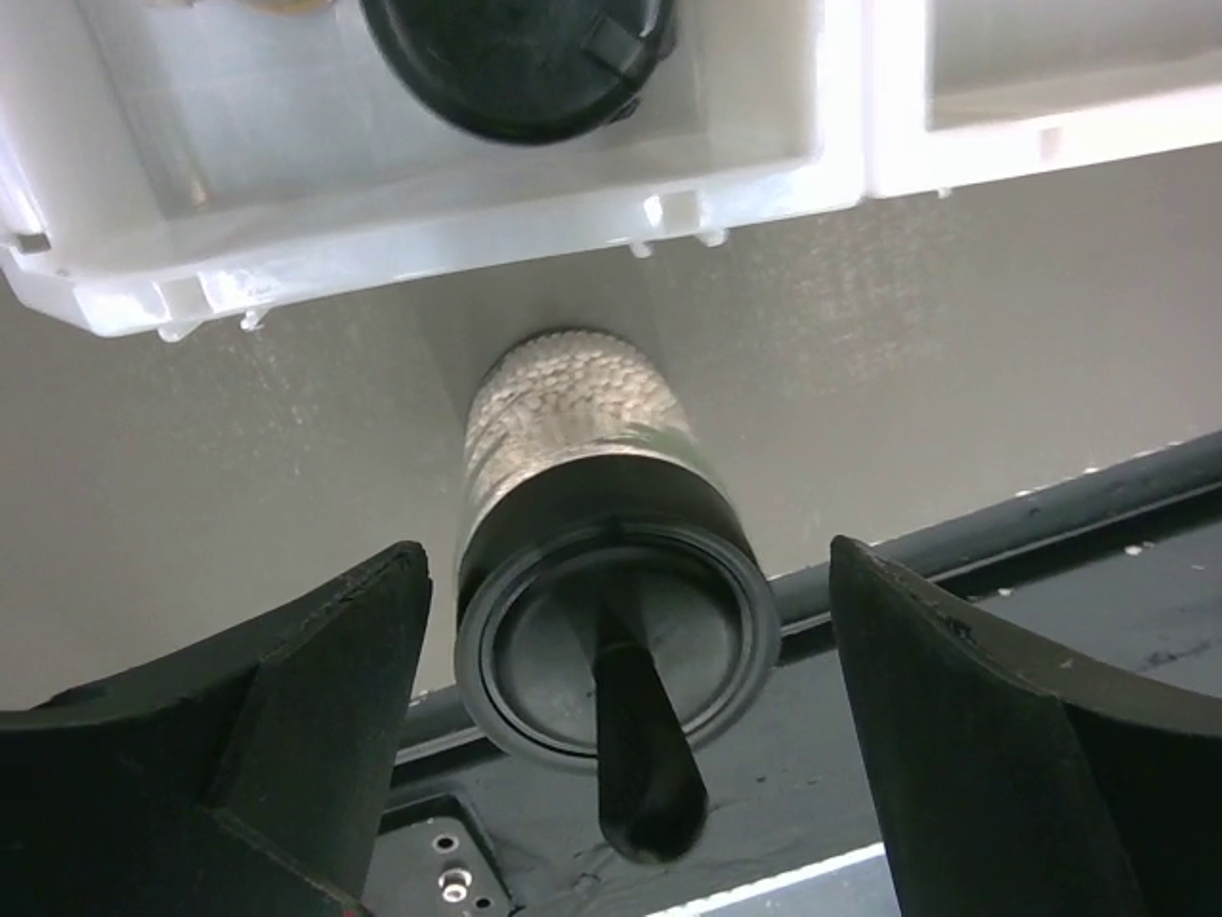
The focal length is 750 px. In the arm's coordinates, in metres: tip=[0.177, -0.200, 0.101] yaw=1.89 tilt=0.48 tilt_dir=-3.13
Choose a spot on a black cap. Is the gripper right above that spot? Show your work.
Black cap: at (615, 629)
Going straight down, the gripper lands at: (625, 555)
Gap right in the picture ≈ -0.004 m
Gap up in the picture ≈ -0.004 m
Picture right, in the arm's axes = (cos(yaw), sin(yaw)) = (cos(1.89), sin(1.89)) = (-0.314, 0.949)
Picture up, in the arm's axes = (-sin(yaw), cos(yaw)) = (-0.949, -0.314)
Move = gap right * picture right + gap up * picture up = -0.004 * (-0.314, 0.949) + (-0.004) * (-0.949, -0.314) = (0.005, -0.003) m
Target = tip + move = (0.177, -0.200) + (0.005, -0.003) = (0.182, -0.203) m
Distance to move = sqrt(0.005^2 + (-0.003)^2) = 0.006 m
Lined up (within 0.02 m)? 0.006 < 0.02, so yes
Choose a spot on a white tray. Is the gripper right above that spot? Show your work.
White tray: at (478, 211)
Going straight down, the gripper lands at: (625, 555)
Gap right in the picture ≈ -0.025 m
Gap up in the picture ≈ 0.065 m
Picture right, in the arm's axes = (cos(yaw), sin(yaw)) = (cos(1.89), sin(1.89)) = (-0.314, 0.949)
Picture up, in the arm's axes = (-sin(yaw), cos(yaw)) = (-0.949, -0.314)
Move = gap right * picture right + gap up * picture up = -0.025 * (-0.314, 0.949) + 0.065 * (-0.949, -0.314) = (-0.054, -0.044) m
Target = tip + move = (0.177, -0.200) + (-0.054, -0.044) = (0.123, -0.244) m
Distance to move = sqrt((-0.054)^2 + (-0.044)^2) = 0.070 m
Lined up (within 0.02 m)? 0.070 >= 0.02, so no
